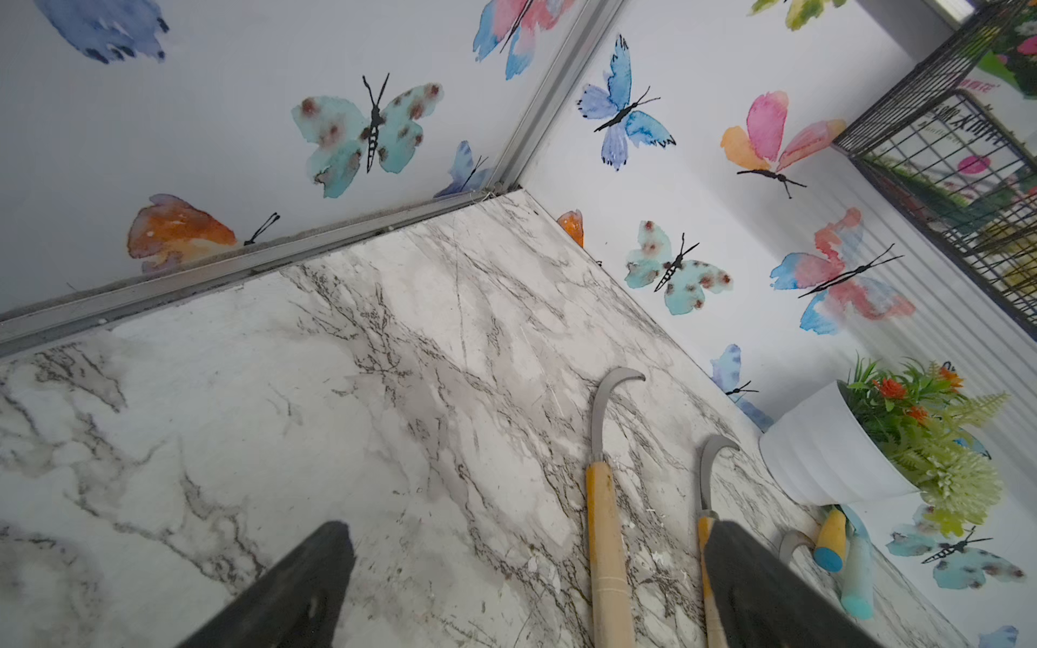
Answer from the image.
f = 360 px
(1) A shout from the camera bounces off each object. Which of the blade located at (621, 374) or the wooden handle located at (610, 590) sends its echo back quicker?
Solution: the wooden handle
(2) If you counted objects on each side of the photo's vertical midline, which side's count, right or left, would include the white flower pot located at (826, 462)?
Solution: right
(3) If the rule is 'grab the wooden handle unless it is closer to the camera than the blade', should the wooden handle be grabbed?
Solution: no
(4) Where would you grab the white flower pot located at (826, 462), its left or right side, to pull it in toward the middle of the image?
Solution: left
